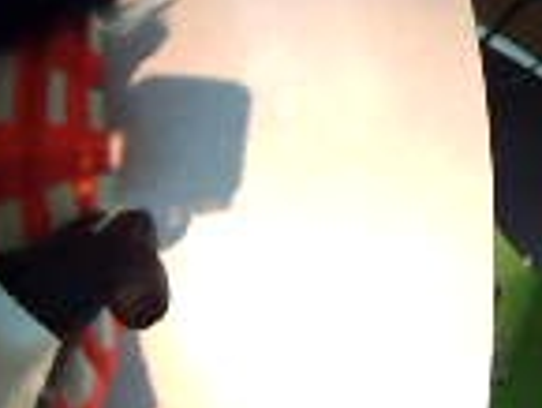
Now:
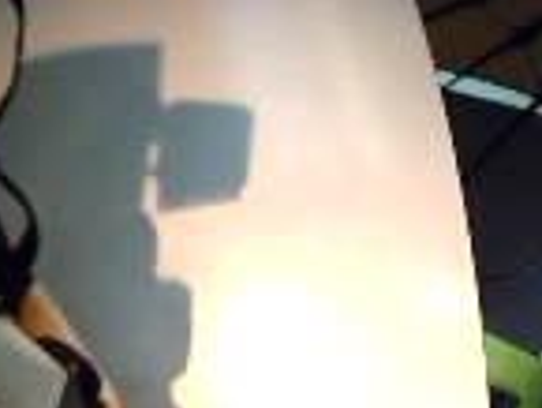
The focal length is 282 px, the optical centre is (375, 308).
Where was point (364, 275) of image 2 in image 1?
out of view
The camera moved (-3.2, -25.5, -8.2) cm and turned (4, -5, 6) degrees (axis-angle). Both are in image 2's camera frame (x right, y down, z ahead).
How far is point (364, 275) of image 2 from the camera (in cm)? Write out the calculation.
Match in image 1: out of view, so can't triangulate
Depth ≈ 14.2 cm
